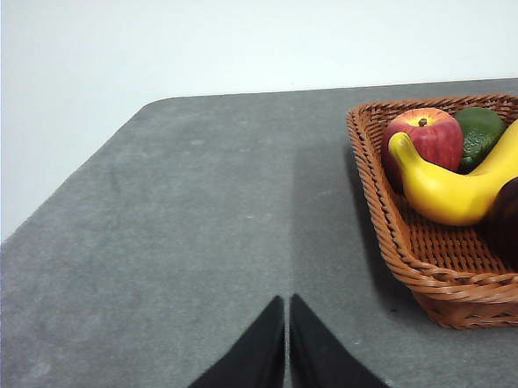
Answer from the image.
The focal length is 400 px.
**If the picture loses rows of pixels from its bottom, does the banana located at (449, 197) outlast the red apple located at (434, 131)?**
No.

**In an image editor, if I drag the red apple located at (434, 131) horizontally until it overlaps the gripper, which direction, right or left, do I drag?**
Left.

